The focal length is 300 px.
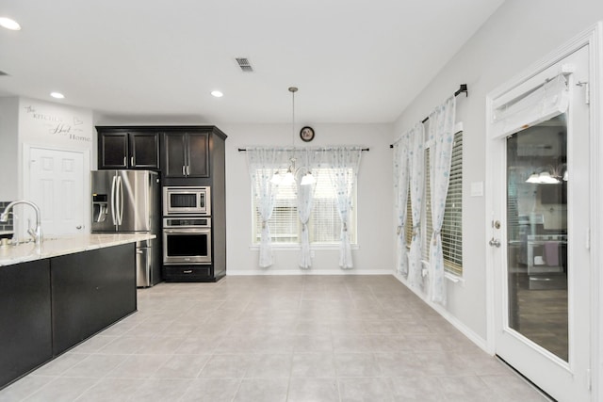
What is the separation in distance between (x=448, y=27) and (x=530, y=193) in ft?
5.13

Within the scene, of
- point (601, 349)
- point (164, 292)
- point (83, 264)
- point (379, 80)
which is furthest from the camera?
point (164, 292)

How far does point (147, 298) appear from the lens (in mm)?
4125

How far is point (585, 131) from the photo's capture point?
5.25 feet

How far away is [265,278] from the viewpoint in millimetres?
5227

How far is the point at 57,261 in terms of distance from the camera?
2572 millimetres

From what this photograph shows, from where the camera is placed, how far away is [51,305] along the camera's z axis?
249cm

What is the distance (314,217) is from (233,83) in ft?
8.94

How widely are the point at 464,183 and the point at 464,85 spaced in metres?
0.93

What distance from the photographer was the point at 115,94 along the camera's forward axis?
13.4 ft

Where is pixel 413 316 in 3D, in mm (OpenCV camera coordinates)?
(1271, 1319, 3367)

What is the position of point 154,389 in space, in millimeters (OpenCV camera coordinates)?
(-1028, 1313, 2062)

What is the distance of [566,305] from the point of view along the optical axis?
1777 mm

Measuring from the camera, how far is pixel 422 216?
13.0 ft

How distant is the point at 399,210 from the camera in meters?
4.65

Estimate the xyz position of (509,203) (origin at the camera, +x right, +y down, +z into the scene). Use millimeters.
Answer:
(1620, 22, 2307)

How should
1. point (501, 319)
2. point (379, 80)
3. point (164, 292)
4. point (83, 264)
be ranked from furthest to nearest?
1. point (164, 292)
2. point (379, 80)
3. point (83, 264)
4. point (501, 319)

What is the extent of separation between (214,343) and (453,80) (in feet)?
11.6

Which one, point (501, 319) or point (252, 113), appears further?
point (252, 113)

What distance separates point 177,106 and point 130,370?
3.64m

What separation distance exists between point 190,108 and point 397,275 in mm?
4401

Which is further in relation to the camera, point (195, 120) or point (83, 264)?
point (195, 120)

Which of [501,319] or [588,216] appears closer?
[588,216]
